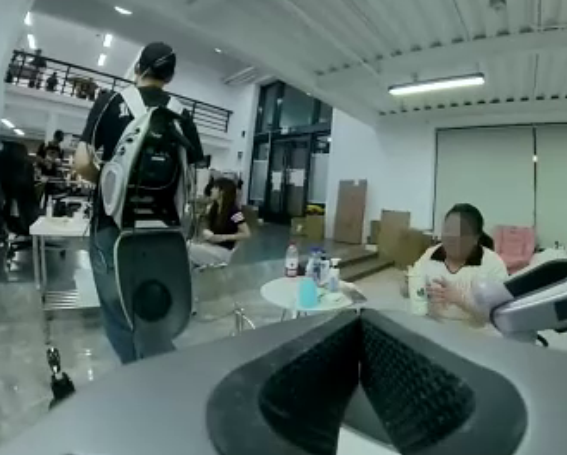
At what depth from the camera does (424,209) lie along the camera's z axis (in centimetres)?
409.4

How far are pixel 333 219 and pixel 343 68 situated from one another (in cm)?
312.5

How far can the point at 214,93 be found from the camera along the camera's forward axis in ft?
21.62

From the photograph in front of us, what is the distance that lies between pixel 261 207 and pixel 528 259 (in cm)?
567.8

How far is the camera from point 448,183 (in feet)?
12.49

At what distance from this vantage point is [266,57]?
2.65m

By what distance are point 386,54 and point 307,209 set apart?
3.72 metres

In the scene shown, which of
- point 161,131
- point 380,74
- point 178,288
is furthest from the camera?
point 380,74

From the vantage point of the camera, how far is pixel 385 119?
4.42m

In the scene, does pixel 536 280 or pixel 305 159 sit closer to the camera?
pixel 536 280

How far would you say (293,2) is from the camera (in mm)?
1872

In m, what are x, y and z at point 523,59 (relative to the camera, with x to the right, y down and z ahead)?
(2.576, -1.829, 1.691)

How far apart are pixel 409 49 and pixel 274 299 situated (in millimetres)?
2826

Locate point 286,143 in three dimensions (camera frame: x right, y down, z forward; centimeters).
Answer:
(3.1, -193.7, 593.7)

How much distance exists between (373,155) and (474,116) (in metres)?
2.05

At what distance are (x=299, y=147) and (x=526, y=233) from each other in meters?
4.81

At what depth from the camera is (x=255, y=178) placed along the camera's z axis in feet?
21.94

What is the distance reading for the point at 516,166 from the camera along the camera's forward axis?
2942 mm

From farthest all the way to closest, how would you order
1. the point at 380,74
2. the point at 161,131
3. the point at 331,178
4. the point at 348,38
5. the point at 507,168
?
the point at 331,178
the point at 507,168
the point at 380,74
the point at 348,38
the point at 161,131

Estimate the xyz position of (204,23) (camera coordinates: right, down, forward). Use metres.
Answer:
(-0.895, -1.926, 2.129)

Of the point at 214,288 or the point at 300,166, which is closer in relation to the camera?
the point at 214,288

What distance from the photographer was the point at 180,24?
210.4cm

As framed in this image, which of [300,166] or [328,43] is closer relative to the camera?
[328,43]
